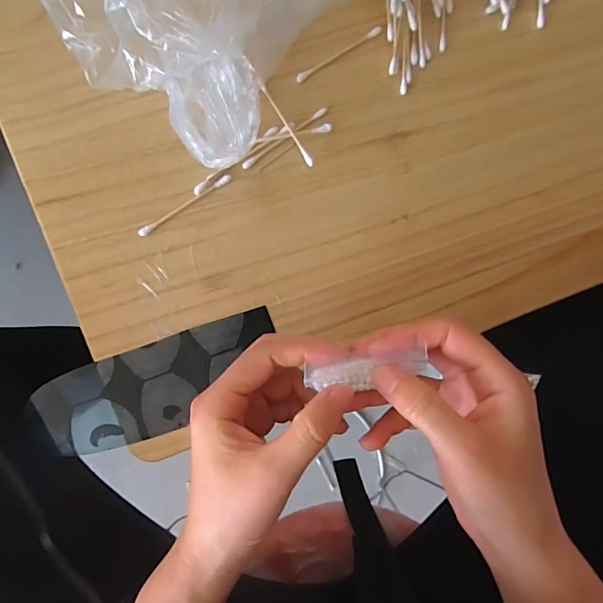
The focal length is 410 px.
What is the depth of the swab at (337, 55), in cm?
29.0
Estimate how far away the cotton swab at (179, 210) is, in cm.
27.9
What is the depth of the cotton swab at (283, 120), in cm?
28.2
